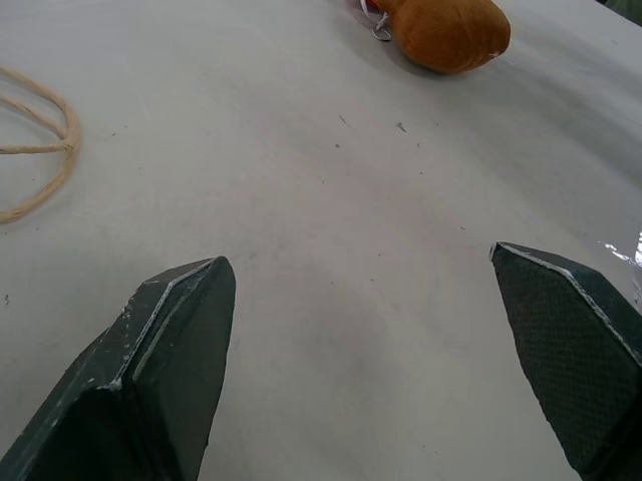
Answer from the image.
Measured from the camera, is the spot at pixel (278, 354) farther than the spot at pixel (487, 53)? Nope.
how far away is the spot at pixel (543, 383) from the camera in this shot
Use metres. 0.078
I'd like the distance from the camera to the spot at pixel (296, 235). Use metres. 0.173
Report the point-to-point distance between the spot at pixel (487, 53) and the spot at pixel (174, 191). Use metres. 0.251
Can you tell how far the spot at pixel (278, 314) is from the camera? Use metres. 0.148
Estimate how far from the lens the spot at pixel (106, 145) is. Use metres. 0.174
What distance separates the spot at pixel (174, 191) from the camera? Use metres. 0.169
